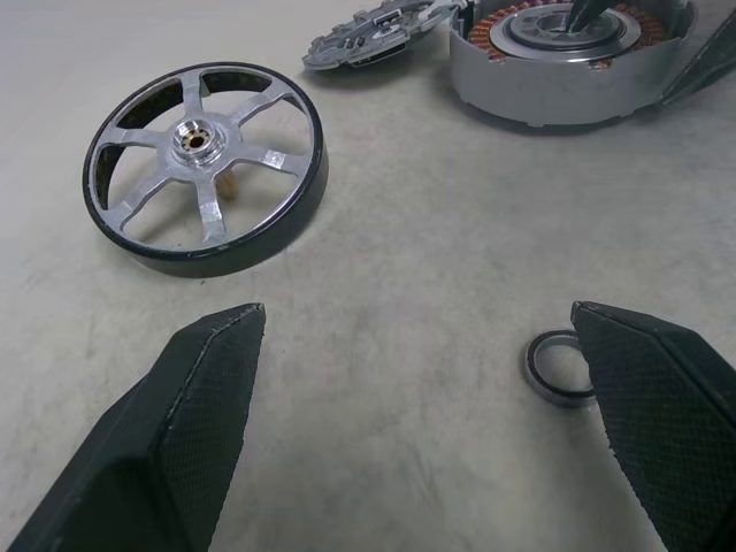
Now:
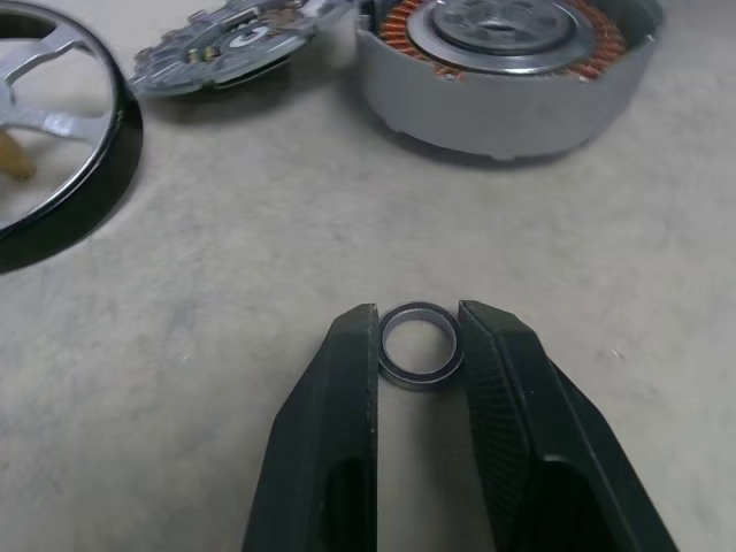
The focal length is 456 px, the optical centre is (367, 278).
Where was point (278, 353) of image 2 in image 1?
[448, 359]
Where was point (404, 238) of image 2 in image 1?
[554, 268]
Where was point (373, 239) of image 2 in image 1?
[525, 267]
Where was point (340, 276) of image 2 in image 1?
[498, 297]
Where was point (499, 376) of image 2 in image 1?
on the gripper
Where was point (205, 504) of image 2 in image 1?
[395, 474]
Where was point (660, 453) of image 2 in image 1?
out of view
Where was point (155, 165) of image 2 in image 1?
[332, 192]
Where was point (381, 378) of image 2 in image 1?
[539, 388]
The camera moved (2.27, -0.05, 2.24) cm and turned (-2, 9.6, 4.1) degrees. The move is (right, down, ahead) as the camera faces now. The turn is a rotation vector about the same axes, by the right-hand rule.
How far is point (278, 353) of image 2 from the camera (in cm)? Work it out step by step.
In image 1: (448, 359)
Lens distortion: small
With the camera's turn undone = (448, 359) rotated by (2, -9.6, -4.1) degrees = (375, 338)
Disparity in x = 375 - 278 = 97 px
Pixels from centre = 375 - 367 = 8 px
Depth = (focal length * move right - pixels from centre * move ahead) / disparity = (456 * 2.27 - 8 * 2.24) / 97 = (1035.12 - 17.92) / 97 = 1017.2 / 97 = 10.5 cm
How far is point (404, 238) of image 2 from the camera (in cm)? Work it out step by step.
In image 1: (554, 268)
Lens distortion: small
With the camera's turn undone = (554, 268) rotated by (2, -9.6, -4.1) degrees = (468, 243)
Disparity in x = 468 - 404 = 64 px
Pixels from centre = 468 - 367 = 101 px
Depth = (focal length * move right - pixels from centre * move ahead) / disparity = (456 * 2.27 - 101 * 2.24) / 64 = (1035.12 - 226.24) / 64 = 808.88 / 64 = 12.6 cm
